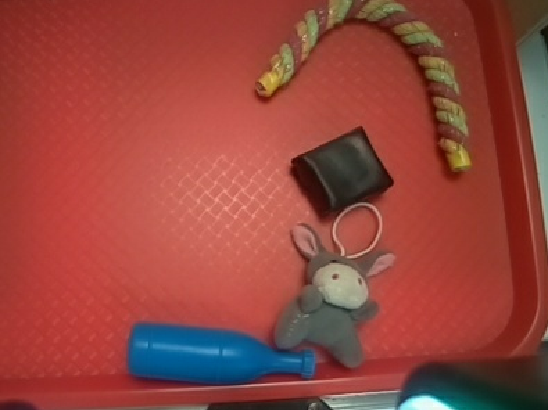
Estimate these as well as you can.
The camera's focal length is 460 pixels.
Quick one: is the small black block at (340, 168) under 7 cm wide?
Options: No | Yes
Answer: Yes
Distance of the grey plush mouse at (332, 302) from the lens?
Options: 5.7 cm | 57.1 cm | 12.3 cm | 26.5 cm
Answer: 26.5 cm
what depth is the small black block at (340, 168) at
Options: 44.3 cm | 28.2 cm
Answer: 28.2 cm
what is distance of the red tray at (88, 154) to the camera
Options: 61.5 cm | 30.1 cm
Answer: 30.1 cm
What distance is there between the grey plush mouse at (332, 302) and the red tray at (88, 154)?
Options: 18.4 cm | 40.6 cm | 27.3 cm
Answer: 18.4 cm
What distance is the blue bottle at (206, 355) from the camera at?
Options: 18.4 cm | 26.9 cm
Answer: 26.9 cm
